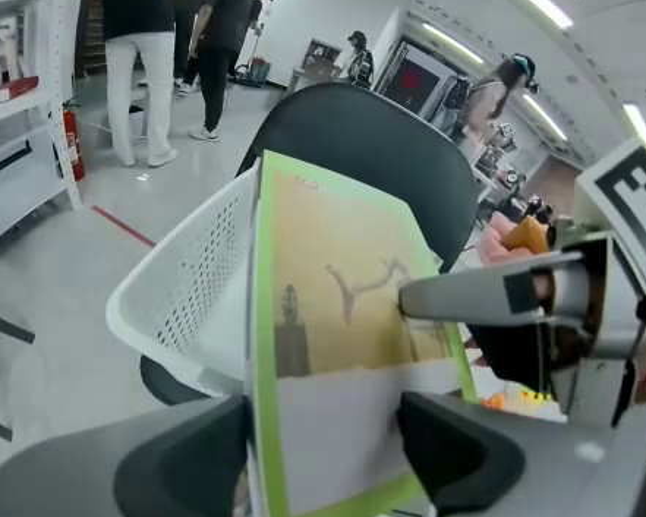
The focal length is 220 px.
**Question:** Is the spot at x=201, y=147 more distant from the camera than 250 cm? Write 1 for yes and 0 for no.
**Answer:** 0

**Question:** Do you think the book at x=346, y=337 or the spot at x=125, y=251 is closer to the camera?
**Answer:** book at x=346, y=337

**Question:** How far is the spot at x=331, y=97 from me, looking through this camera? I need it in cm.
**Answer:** 35.3

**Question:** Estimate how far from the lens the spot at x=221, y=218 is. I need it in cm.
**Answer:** 27.6

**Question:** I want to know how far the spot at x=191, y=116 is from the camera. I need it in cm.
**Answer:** 197.0

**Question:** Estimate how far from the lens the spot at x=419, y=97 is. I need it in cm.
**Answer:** 502.3

